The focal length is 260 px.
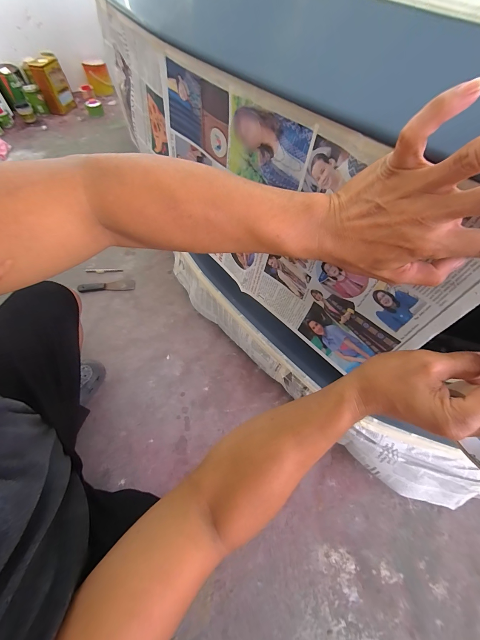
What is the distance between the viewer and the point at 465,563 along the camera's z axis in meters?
0.58

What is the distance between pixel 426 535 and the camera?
611 millimetres

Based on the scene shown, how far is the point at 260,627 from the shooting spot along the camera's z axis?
1.752ft

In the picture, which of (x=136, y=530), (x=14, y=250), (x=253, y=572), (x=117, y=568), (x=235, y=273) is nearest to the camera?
(x=14, y=250)

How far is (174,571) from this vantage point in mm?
214

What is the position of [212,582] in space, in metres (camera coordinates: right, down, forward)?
(-0.059, 0.571, 0.559)

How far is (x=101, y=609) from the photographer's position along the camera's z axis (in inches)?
7.35

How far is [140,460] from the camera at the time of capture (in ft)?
2.23

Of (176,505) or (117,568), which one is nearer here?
(117,568)

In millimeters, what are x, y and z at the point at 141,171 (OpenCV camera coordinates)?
(-81, -121, 210)

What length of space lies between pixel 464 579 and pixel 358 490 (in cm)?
25.7

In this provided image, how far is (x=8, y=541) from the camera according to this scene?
0.602ft

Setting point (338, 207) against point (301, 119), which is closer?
point (338, 207)

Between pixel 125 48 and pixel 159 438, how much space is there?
0.89 metres

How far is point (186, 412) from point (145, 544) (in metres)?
0.52

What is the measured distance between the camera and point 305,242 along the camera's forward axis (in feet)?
0.77

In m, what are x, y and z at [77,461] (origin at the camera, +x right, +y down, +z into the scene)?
(-0.262, 0.228, 0.415)

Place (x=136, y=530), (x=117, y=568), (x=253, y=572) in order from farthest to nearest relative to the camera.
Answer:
1. (x=253, y=572)
2. (x=136, y=530)
3. (x=117, y=568)

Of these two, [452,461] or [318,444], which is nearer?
[318,444]

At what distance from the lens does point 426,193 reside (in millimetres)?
185

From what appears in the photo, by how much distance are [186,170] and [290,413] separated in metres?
0.26

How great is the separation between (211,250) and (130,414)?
25.82 inches

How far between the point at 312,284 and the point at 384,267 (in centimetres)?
14.9
